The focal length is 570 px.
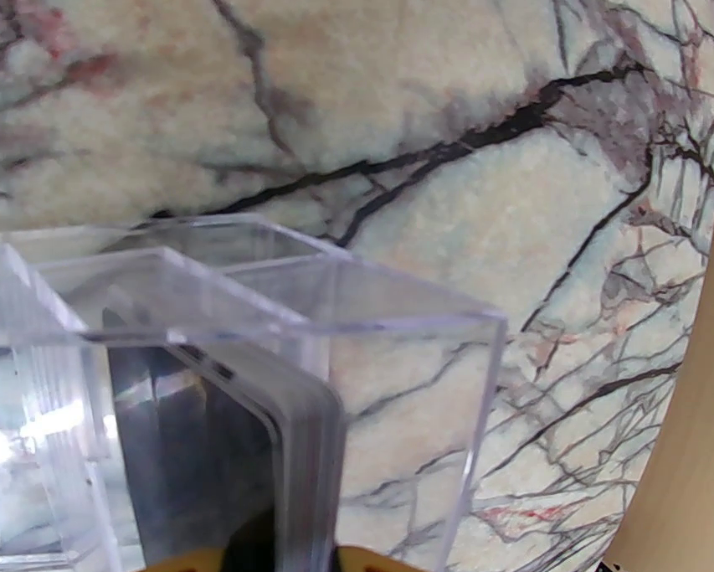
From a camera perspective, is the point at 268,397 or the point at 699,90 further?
the point at 699,90

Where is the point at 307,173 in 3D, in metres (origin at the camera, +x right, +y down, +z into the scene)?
(-0.012, -0.027, 0.136)

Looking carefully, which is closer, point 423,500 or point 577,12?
point 577,12

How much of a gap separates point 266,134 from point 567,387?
166mm

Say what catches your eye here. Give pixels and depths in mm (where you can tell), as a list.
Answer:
- credit cards (301, 450): 75 mm
- clear plastic box (402, 381)

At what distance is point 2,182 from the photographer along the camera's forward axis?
0.336 feet

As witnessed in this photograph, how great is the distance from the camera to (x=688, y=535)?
34.2 cm

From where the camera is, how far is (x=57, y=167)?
107 millimetres

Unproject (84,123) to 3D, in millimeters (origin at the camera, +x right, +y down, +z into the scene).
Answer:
(-58, -35, 107)

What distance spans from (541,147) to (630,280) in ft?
0.29

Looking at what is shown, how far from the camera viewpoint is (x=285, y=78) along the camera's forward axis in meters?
0.12

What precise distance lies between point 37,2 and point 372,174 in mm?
93

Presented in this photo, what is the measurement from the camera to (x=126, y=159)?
11.4 cm

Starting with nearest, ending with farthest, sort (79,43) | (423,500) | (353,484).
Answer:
(79,43)
(353,484)
(423,500)

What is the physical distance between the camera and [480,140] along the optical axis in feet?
0.52

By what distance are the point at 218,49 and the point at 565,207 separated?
0.13m

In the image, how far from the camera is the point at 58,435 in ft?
0.41

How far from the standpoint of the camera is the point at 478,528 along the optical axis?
0.23 metres
